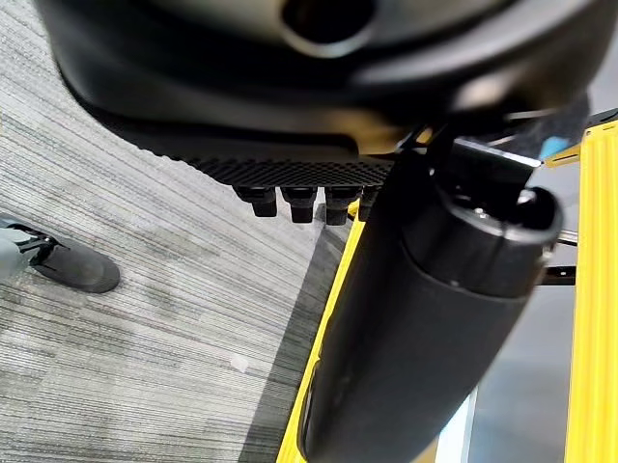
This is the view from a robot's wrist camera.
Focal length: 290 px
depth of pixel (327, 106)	0.05 metres
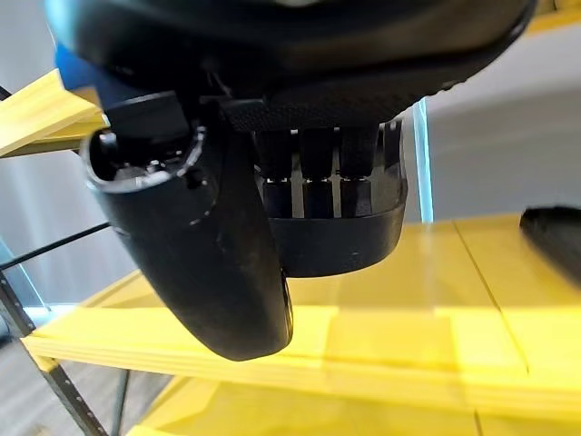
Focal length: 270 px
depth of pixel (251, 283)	0.08 metres
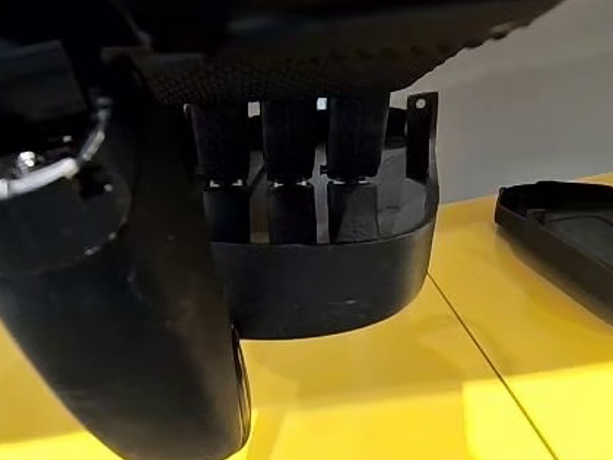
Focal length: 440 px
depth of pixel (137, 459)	0.08 metres
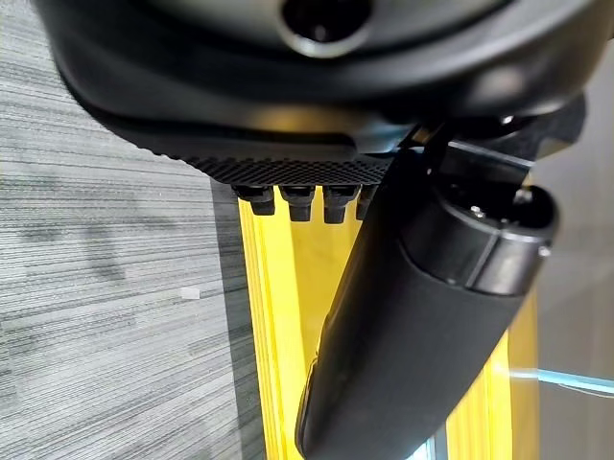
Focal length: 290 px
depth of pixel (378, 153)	0.08 metres
